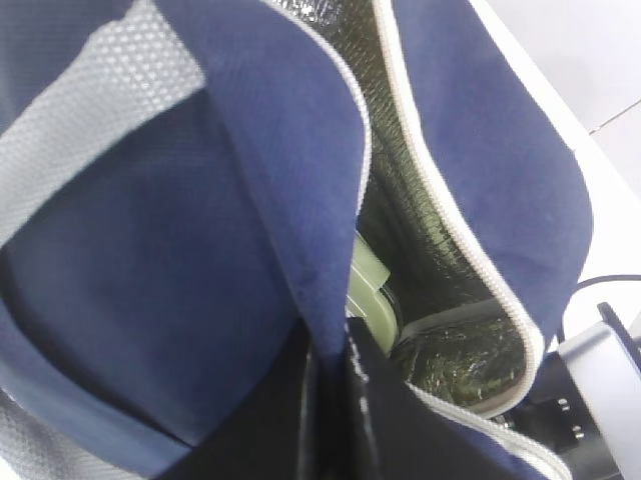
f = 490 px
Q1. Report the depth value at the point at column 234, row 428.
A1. From the lens, the point at column 234, row 428 is about 3.0 inches away.

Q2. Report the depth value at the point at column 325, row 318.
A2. From the lens, the point at column 325, row 318 is about 4.0 inches away.

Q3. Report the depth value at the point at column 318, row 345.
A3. From the lens, the point at column 318, row 345 is about 3.9 inches away.

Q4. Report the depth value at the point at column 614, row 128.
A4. From the lens, the point at column 614, row 128 is about 27.3 inches away.

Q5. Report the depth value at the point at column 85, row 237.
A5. From the lens, the point at column 85, row 237 is about 4.6 inches away.

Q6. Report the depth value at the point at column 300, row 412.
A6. From the lens, the point at column 300, row 412 is about 3.3 inches away.

